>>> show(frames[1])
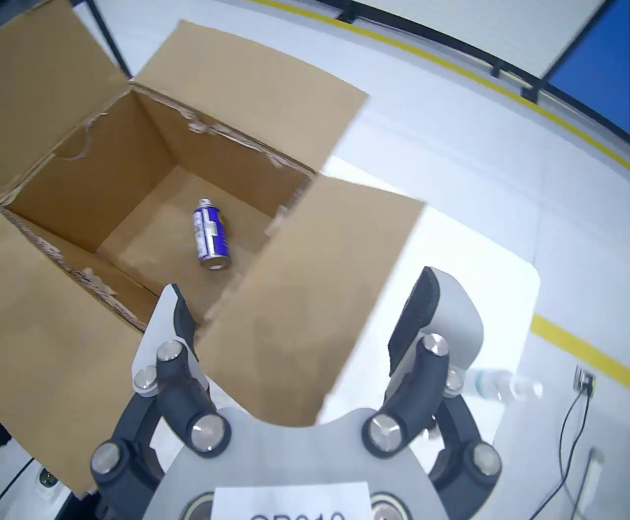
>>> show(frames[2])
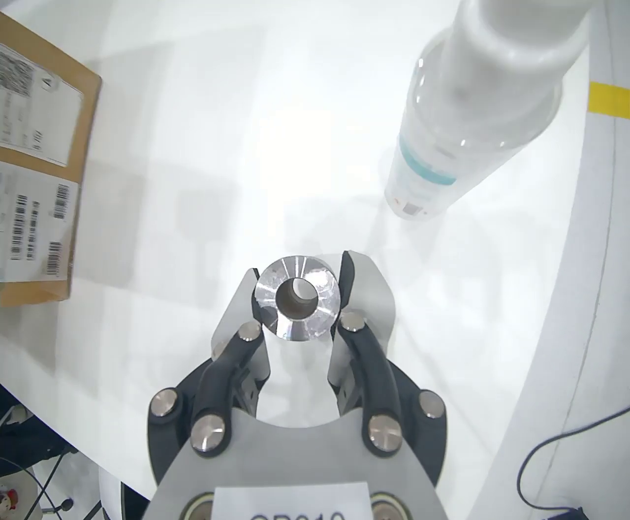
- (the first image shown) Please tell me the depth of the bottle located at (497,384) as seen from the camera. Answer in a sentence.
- The bottle located at (497,384) sits about 0.271 m away.
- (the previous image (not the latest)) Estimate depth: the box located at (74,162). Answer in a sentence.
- The camera is 0.299 m from the box located at (74,162).
